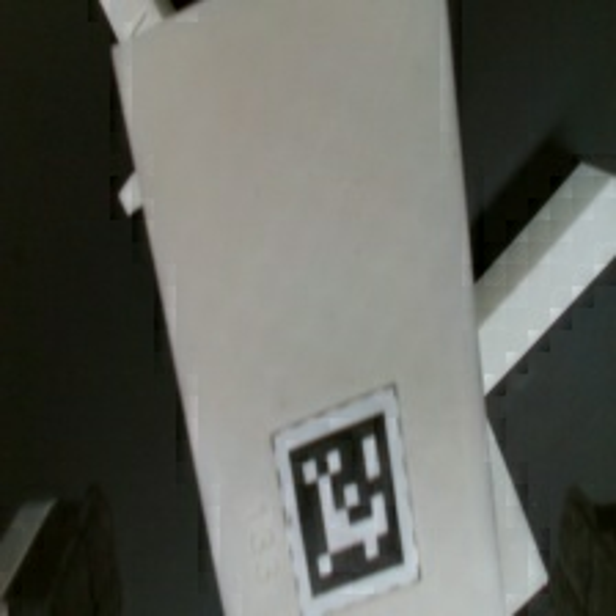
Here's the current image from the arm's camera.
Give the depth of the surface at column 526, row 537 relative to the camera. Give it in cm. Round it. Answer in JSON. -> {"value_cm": 13}
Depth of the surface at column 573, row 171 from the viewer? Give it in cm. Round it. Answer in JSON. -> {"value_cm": 24}
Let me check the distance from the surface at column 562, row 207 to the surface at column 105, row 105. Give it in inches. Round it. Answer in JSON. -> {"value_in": 10}
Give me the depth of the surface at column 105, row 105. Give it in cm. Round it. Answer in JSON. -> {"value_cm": 24}
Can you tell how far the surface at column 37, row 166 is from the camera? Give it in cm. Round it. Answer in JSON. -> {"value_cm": 25}
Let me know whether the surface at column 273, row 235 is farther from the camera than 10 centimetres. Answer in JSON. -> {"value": false}
